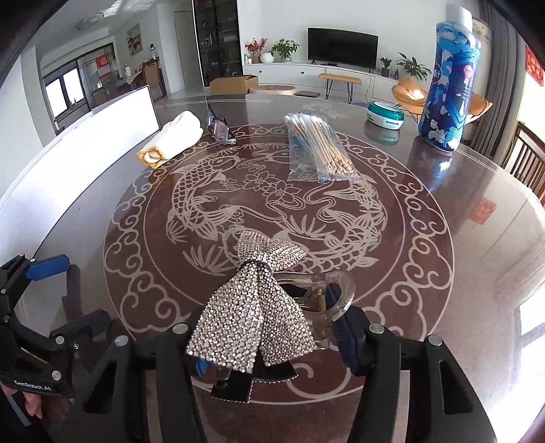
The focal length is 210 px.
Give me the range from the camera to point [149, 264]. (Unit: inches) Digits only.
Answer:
5.7
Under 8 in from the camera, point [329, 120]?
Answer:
No.
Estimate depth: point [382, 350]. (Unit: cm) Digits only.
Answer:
6.0
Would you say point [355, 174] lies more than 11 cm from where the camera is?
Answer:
Yes.
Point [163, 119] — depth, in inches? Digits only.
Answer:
15.5
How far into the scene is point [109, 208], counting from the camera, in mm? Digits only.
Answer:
193
